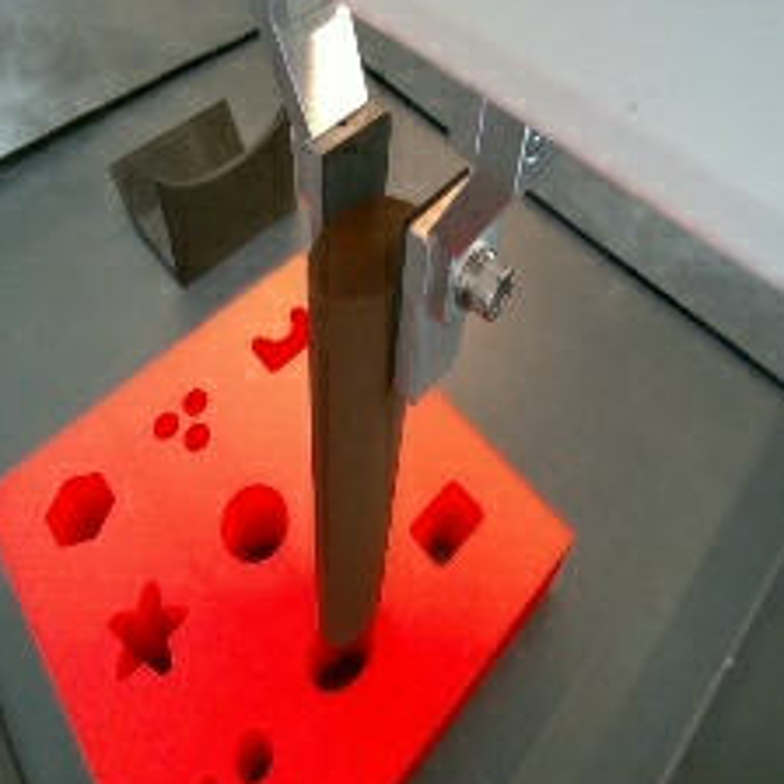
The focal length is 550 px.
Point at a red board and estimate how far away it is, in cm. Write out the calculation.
Pixel: (159, 551)
Edge pixels: (87, 417), (412, 765)
Size in the image = sqrt((412 - 87)^2 + (765 - 417)^2) = 476 px
True size ≈ 22.8 cm
Depth = focal length * true size / size in the image = 550 * 22.8 / 476 = 26.3 cm
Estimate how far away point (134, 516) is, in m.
0.290
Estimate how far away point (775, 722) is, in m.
0.244
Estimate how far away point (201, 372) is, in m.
0.334
